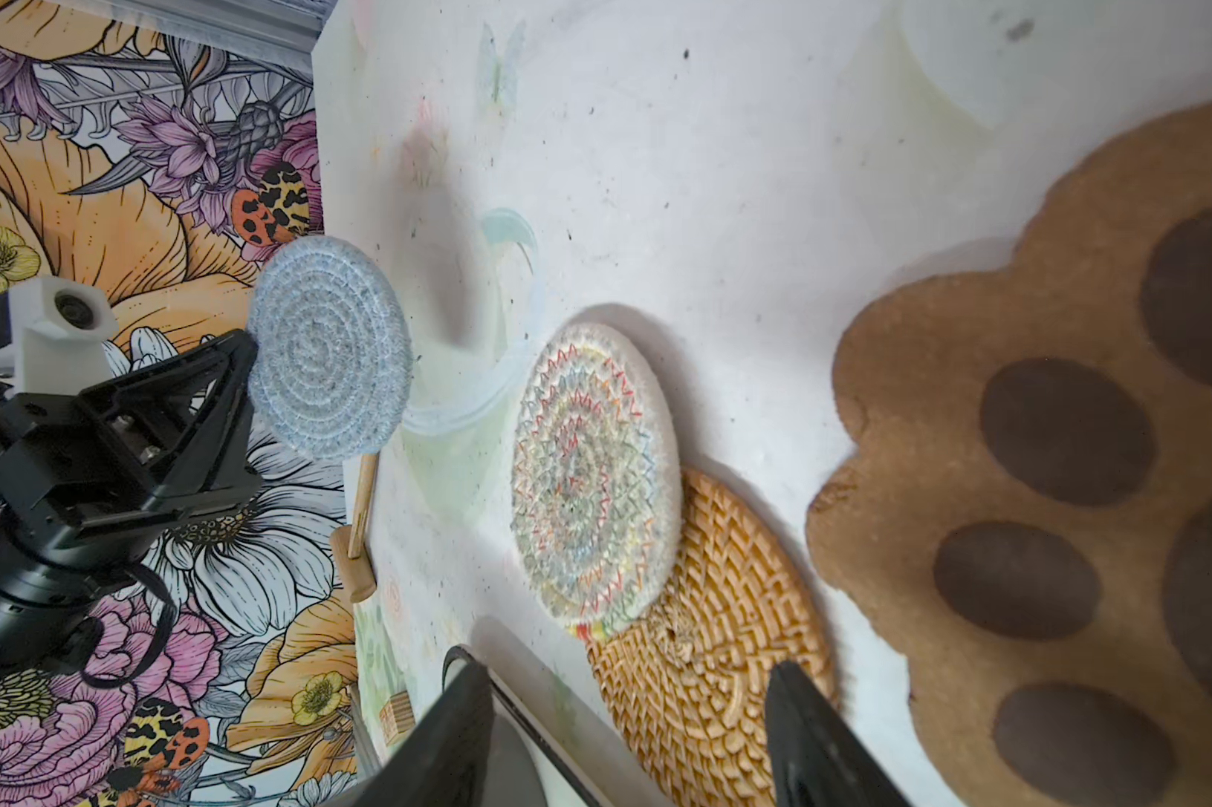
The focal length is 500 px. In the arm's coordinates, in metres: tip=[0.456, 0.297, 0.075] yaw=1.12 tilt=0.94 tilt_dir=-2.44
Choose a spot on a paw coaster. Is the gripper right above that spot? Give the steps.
Paw coaster: at (1086, 473)
Spot straight below the gripper: (781, 598)
Error right in the picture ≈ 0.056 m
Error up in the picture ≈ 0.041 m
Picture right, in the arm's axes = (cos(yaw), sin(yaw)) = (cos(1.12), sin(1.12)) = (0.436, 0.900)
Picture up, in the arm's axes = (-sin(yaw), cos(yaw)) = (-0.900, 0.436)
Move = error right × picture right + error up × picture up = 0.056 × (0.436, 0.900) + 0.041 × (-0.900, 0.436) = (-0.012, 0.068) m
Goal = tip + move = (0.456, 0.297) + (-0.012, 0.068) = (0.444, 0.365) m
Length of the move = √((-0.012)² + 0.068²) = 0.069 m
Lined up (within 0.02 m)? 0.069 ≥ 0.02, so no
